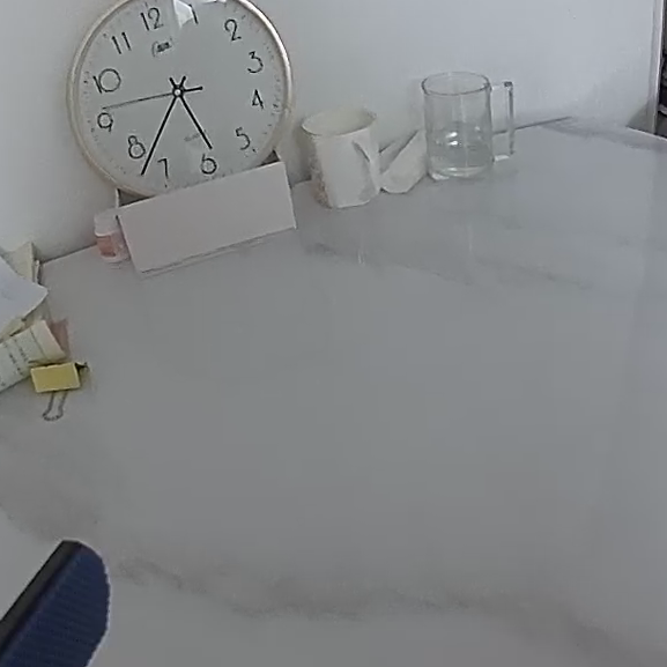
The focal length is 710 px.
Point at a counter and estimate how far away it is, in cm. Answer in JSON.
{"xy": [406, 421], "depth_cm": 56.9}
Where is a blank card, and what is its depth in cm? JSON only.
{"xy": [208, 214], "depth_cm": 75.6}
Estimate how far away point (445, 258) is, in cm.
73.3
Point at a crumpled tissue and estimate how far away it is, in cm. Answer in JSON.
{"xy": [402, 164], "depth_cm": 84.9}
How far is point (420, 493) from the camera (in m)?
0.515
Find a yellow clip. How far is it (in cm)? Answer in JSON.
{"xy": [58, 377], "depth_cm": 62.2}
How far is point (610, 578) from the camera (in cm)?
44.6
